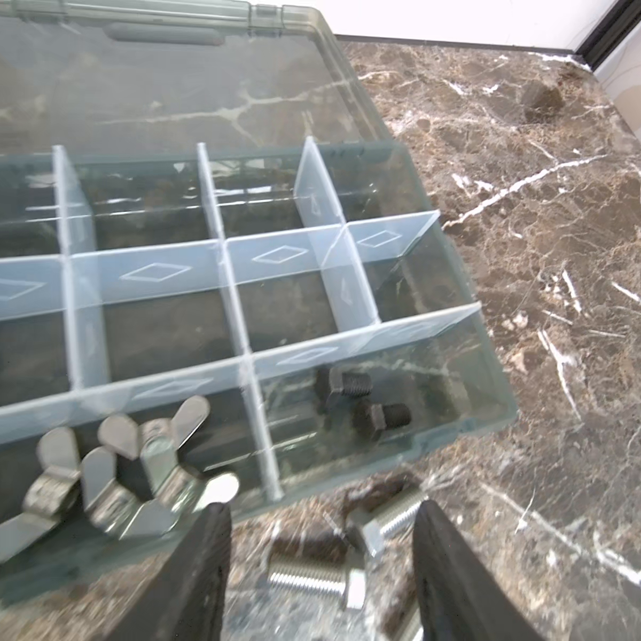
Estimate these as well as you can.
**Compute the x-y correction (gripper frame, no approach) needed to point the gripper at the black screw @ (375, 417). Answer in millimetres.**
It's 33mm right and 56mm down.

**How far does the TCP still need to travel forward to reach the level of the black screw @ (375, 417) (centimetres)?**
10cm along the approach axis.

